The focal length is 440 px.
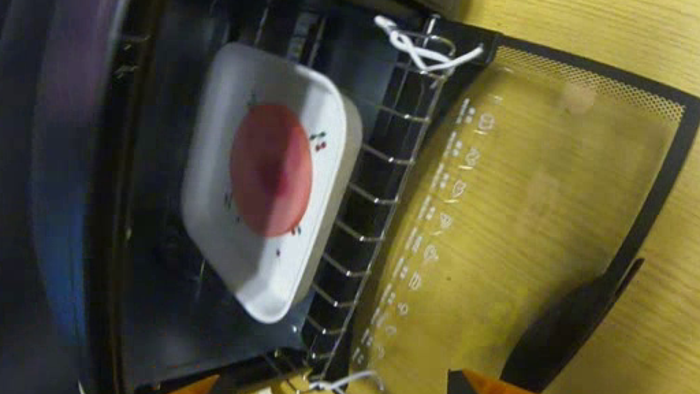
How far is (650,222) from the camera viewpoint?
16.8 centimetres

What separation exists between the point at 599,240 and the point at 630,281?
0.096ft

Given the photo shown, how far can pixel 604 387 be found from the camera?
0.588 feet

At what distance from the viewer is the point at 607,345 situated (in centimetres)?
18.4

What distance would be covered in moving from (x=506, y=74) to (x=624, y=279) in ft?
0.444

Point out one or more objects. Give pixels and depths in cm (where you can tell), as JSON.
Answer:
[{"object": "dark handle", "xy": [570, 326], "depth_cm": 19.4}, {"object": "wire rack", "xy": [365, 235]}, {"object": "white square plate", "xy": [222, 235]}]

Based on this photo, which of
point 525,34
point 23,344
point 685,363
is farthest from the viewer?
point 23,344

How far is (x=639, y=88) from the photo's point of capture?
168mm

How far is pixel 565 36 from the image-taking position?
192mm

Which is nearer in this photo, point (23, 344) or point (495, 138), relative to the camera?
point (495, 138)

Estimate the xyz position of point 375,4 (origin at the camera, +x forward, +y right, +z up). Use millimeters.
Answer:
(195, 13, 107)

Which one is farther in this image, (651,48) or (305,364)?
(305,364)

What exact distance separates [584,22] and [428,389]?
258 mm

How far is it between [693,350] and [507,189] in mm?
143

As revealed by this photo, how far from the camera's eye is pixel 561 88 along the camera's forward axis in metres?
0.196

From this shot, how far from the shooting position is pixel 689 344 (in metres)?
0.153

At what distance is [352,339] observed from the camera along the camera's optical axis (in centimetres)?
27.7

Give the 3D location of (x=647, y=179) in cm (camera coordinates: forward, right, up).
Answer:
(16.9, 13.7, 0.8)
